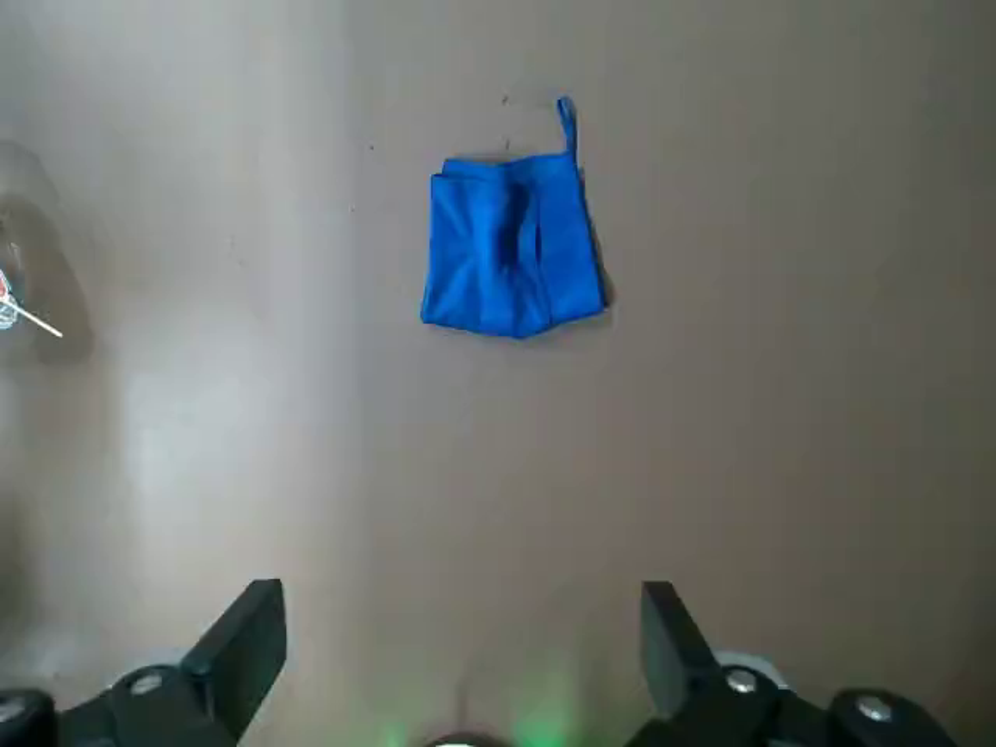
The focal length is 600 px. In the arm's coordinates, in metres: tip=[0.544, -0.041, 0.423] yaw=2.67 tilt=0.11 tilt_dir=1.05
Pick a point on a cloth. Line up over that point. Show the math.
Cloth: pixel (514, 265)
Spot straight below the gripper: (494, 335)
Gap right in the picture ≈ 0.019 m
Gap up in the picture ≈ 0.062 m
Picture right, in the arm's axes = (cos(yaw), sin(yaw)) = (cos(2.67), sin(2.67)) = (-0.891, 0.454)
Picture up, in the arm's axes = (-sin(yaw), cos(yaw)) = (-0.454, -0.891)
Move = gap right × picture right + gap up × picture up = 0.019 × (-0.891, 0.454) + 0.062 × (-0.454, -0.891) = (-0.045, -0.047) m
Goal = tip + move = (0.544, -0.041) + (-0.045, -0.047) = (0.499, -0.088) m
Length of the move = √((-0.045)² + (-0.047)²) = 0.065 m
Lined up before the move (within 0.02 m)? 0.065 ≥ 0.02, so no
